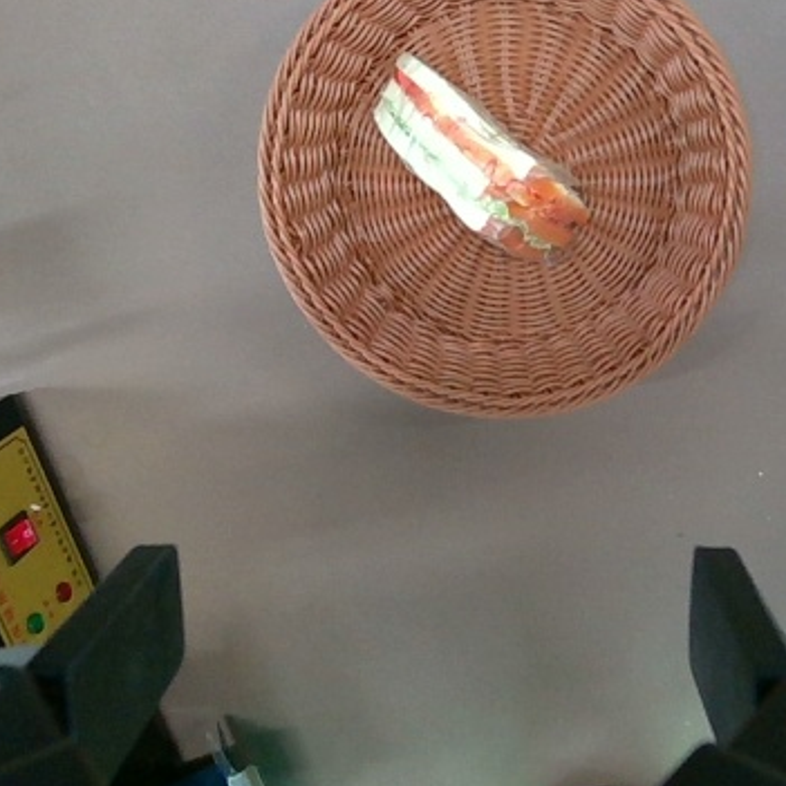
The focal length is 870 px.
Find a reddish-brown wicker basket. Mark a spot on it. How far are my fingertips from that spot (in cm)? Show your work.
Where the fingertips would meet: at (443, 560), depth: about 16.3 cm
Reddish-brown wicker basket: at (578, 48), depth: about 53.5 cm
Forward = object depth - fingertip depth = 53.5 - 16.3 = 37.2 cm
Right of the fingertips: about 5.6 cm
Down from the fingertips: about -19.7 cm
Distance = sqrt(forward^2 + right^2 + down^2) = sqrt(37.2^2 + 5.6^2 + (-19.7)^2) = 42.5 cm
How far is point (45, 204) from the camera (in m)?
0.587
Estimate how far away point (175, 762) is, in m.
0.689
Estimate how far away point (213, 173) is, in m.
0.577
